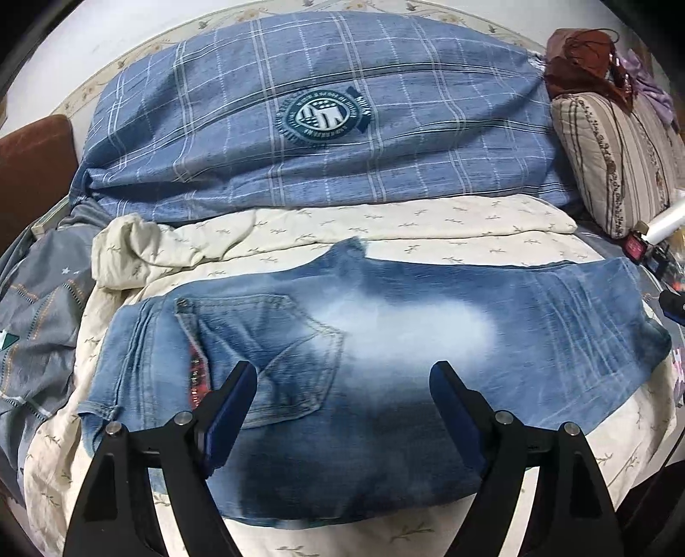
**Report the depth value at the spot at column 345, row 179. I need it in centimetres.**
39.2

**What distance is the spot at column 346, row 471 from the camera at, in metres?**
0.120

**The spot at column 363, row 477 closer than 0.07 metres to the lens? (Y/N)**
N

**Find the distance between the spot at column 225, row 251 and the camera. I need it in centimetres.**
35.0

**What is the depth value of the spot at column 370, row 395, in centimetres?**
16.2

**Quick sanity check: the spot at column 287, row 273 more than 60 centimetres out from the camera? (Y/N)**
N

